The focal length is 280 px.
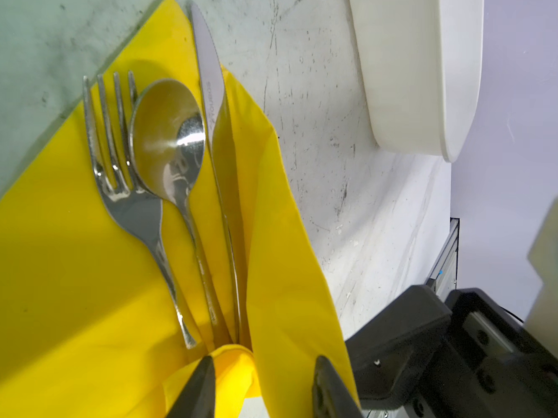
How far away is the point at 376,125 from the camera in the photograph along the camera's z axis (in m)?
0.267

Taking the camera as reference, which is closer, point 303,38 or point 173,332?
point 173,332

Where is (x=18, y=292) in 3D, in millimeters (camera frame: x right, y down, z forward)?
(-85, 25, 88)

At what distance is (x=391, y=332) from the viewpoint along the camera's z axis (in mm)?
123

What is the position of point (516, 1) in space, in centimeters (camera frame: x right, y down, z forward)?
(37.6, -30.8, 46.8)

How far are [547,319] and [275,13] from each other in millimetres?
189

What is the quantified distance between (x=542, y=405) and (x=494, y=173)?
611 mm

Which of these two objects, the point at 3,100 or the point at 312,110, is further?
the point at 312,110

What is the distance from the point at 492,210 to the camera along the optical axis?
0.618 m

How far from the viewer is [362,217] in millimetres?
283

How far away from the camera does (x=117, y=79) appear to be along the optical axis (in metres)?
0.105

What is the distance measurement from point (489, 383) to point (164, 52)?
18.3 centimetres

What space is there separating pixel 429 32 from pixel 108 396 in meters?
0.263

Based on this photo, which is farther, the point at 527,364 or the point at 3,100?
the point at 527,364

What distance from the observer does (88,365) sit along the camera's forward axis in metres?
0.106

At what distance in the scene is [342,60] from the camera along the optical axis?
0.229 meters

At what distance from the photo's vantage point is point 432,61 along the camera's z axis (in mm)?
203

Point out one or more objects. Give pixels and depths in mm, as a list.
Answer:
- spoon (168,139): 109 mm
- napkin (24,312): 90 mm
- knife (210,86): 136 mm
- fork (129,208): 112 mm
